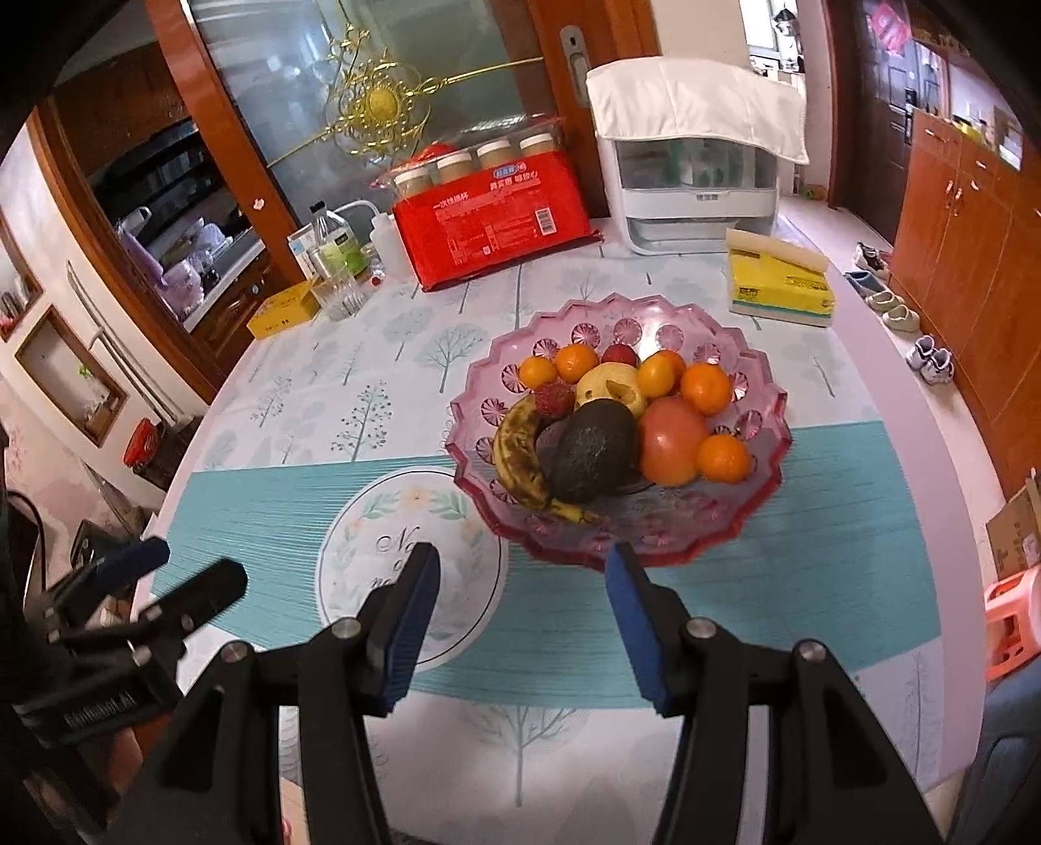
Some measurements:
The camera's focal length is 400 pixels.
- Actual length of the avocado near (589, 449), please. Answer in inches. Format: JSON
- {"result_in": 3.1}
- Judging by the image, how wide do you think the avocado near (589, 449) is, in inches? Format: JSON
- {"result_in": 2.2}
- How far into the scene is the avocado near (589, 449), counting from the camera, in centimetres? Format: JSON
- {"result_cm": 26.9}
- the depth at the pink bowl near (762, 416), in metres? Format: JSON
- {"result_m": 0.274}
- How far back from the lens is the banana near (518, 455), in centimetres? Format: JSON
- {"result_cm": 30.0}
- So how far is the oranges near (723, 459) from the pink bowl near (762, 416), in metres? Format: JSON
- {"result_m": 0.068}
